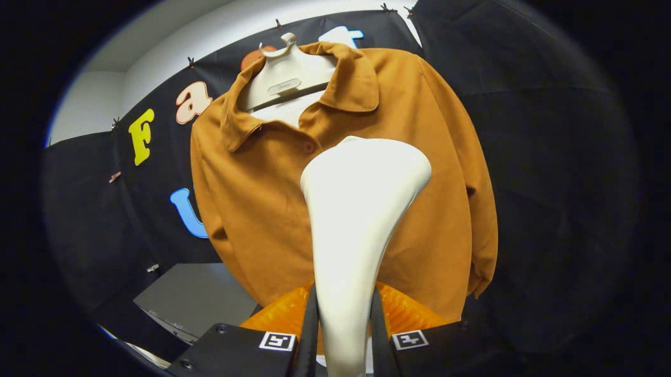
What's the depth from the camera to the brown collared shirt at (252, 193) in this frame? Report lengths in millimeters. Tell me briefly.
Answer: That's 265 millimetres.
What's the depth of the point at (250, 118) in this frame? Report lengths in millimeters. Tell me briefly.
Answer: That's 230 millimetres.
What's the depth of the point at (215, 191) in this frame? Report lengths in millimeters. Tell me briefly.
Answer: That's 273 millimetres.
